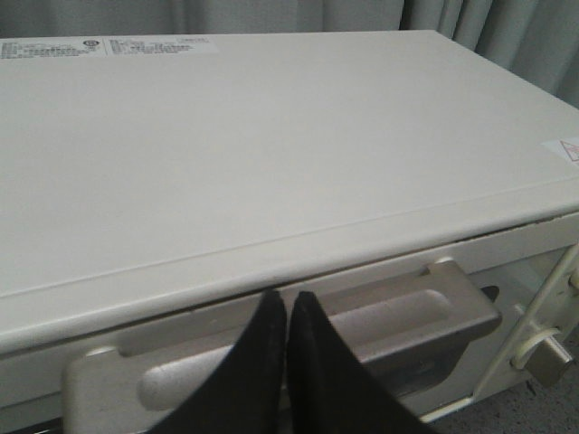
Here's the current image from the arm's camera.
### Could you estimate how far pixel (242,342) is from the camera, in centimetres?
8.6 centimetres

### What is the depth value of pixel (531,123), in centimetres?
23.5 centimetres

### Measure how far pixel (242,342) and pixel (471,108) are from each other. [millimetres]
205 millimetres

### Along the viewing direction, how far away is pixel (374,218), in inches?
6.1 inches

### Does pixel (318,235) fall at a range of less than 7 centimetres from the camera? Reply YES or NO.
NO

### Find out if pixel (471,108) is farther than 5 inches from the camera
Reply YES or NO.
YES

